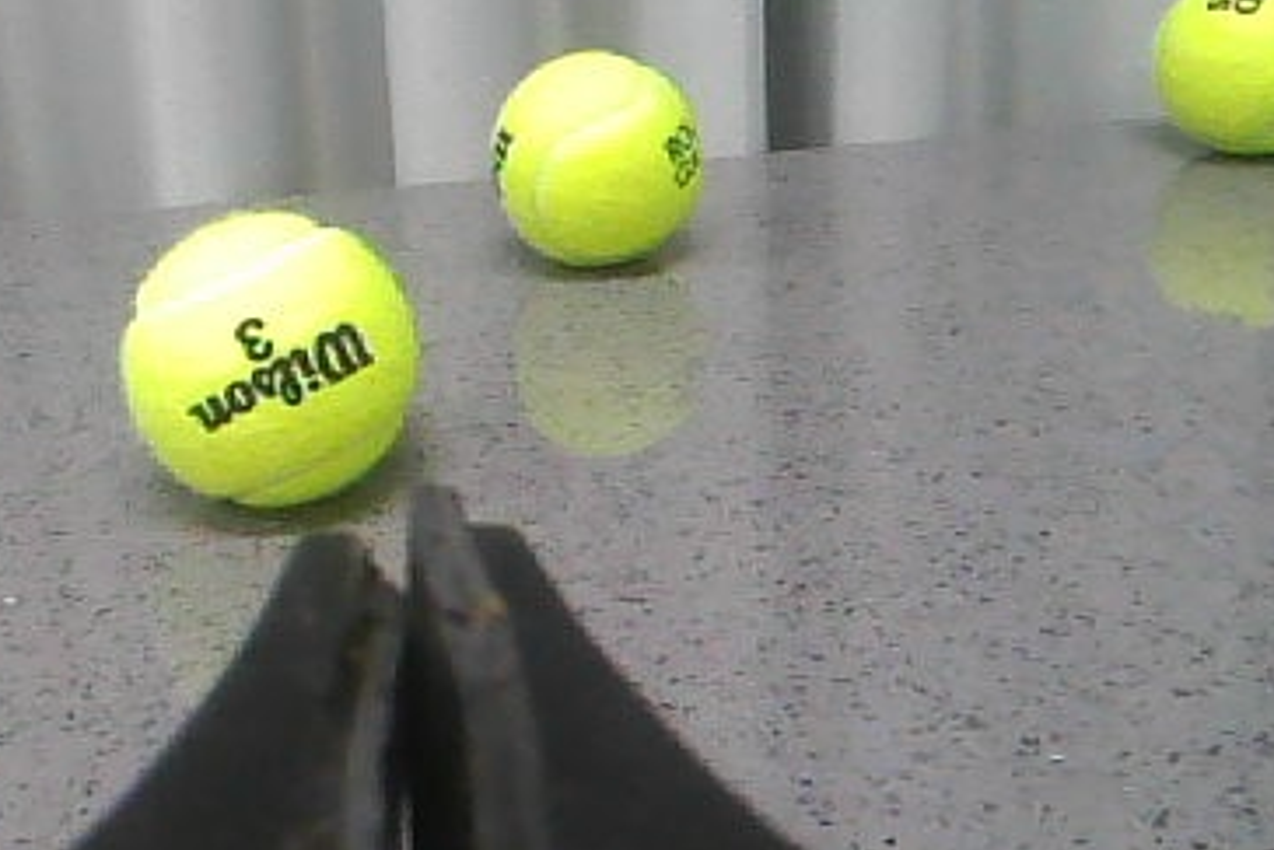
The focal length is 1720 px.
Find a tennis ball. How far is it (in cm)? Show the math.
Position in the image: (274, 337)
Opposite edges: (229, 497), (309, 218)
Apparent size = sqrt((309 - 229)^2 + (497 - 218)^2) = 290 px
Physical size ≈ 6.4 cm
Distance = focal length * physical size / apparent size = 1720 * 6.4 / 290 = 38.0 cm
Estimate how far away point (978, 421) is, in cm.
41.0
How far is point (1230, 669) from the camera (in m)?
0.303
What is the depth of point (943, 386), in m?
0.430
